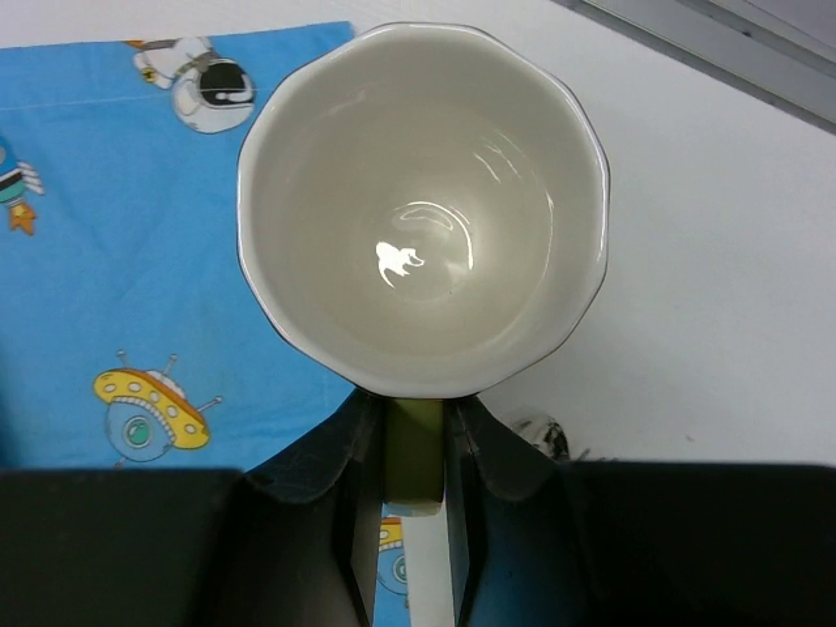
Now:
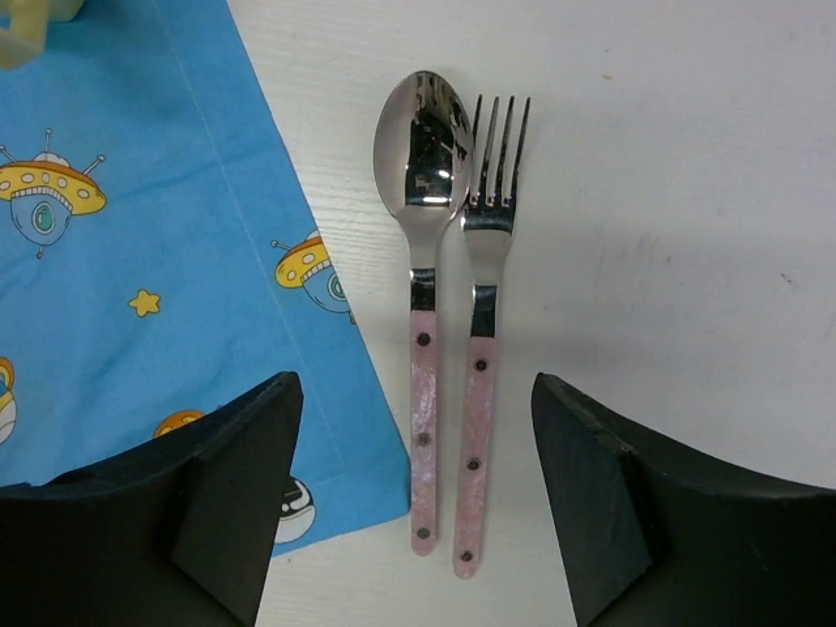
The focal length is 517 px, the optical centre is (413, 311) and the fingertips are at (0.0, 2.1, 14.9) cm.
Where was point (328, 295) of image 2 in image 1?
[392, 577]
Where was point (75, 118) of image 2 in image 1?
[204, 353]
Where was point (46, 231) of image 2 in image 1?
[135, 446]
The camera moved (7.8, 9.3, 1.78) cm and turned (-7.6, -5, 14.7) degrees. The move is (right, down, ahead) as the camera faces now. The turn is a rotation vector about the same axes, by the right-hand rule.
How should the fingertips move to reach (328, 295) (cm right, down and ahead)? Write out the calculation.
In image 1: (392, 577)
Lens distortion: small
Without the rotation = (392, 577) rotated by (7.6, 5, -14.7) degrees = (493, 488)
Parallax in y = 488 - 295 = 193 px
Pixels from centre = 488 - 311 = 177 px
Depth = (focal length * move down - pixels from centre * move ahead) / parallax = (517 * 9.3 - 177 * 1.78) / 193 = (4808.1 - 315.06) / 193 = 4493.04 / 193 = 23.3 cm
Right of the camera = (x - centre x) * depth / focal length = (328 - 413) * 23.3 / 517 = -3.8 cm
Down from the camera = (y - centre y) * depth / focal length = (295 - 311) * 23.3 / 517 = -0.7 cm
From the fingertips = (right, down, depth) - fingertips = (-3.8, -0.7, 23.3) - (0.0, 2.1, 14.9) = (-3.8, -2.8, 8.4) cm
Between the fingers? no
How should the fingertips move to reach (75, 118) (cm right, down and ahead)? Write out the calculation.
In image 1: (204, 353)
Lens distortion: small
Without the rotation = (204, 353) rotated by (7.6, 5, -14.7) degrees = (264, 329)
Parallax in y = 329 - 118 = 211 px
Pixels from centre = 329 - 311 = 18 px
Depth = (focal length * move down - pixels from centre * move ahead) / parallax = (517 * 9.3 - 18 * 1.78) / 211 = (4808.1 - 32.04) / 211 = 4776.06 / 211 = 22.6 cm
Right of the camera: about -15.0 cm
Down from the camera: about -8.6 cm
From the fingertips = (right, down, depth) - fingertips = (-15.0, -8.6, 22.6) - (0.0, 2.1, 14.9) = (-15.0, -10.7, 7.7) cm
Between the fingers? no
